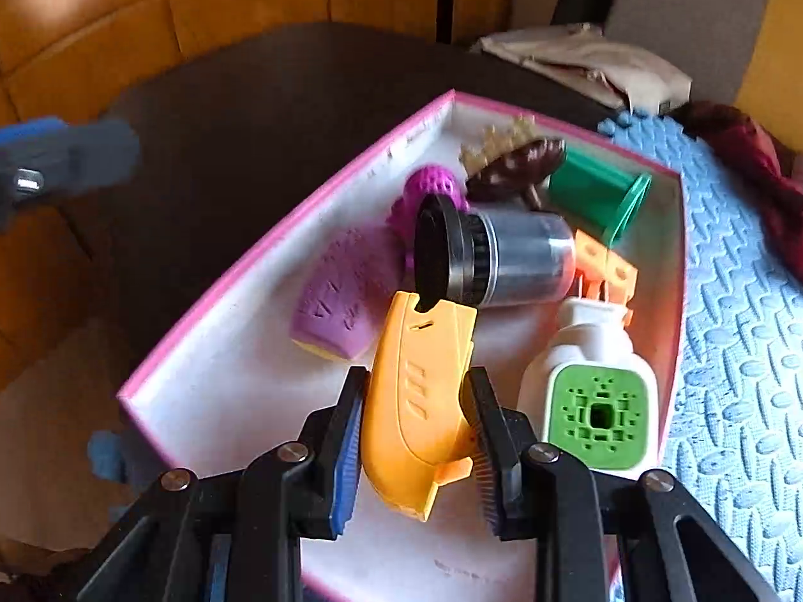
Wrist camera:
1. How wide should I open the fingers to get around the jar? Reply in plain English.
That'd be about 1.8 in.
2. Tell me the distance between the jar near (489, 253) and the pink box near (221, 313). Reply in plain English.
I'd say 4.7 in.
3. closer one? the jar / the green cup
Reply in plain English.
Pretty sure it's the jar.
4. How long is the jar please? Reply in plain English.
2.7 in.
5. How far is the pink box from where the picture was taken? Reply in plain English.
The pink box sits about 6.4 in away.
